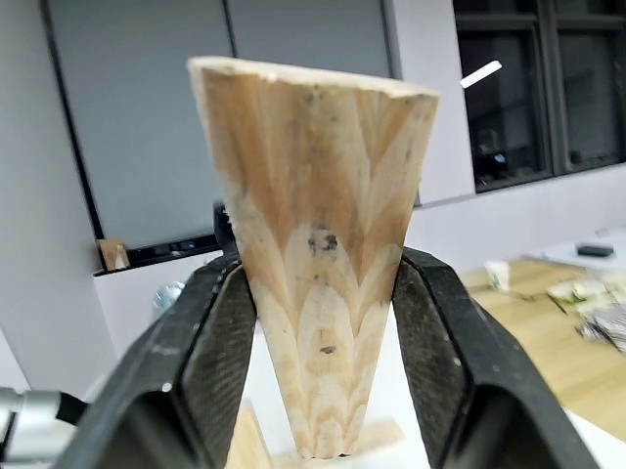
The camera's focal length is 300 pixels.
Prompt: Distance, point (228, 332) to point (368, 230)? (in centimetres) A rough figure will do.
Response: My estimate is 4 centimetres.

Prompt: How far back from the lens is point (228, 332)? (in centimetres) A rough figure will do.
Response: Its depth is about 7 centimetres.

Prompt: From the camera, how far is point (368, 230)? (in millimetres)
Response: Point (368, 230) sits about 68 millimetres away.

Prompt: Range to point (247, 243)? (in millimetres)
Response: Estimated at 69 millimetres.

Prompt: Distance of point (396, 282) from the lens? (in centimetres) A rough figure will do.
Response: That's 8 centimetres.

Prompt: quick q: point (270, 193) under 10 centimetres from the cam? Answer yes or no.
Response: yes

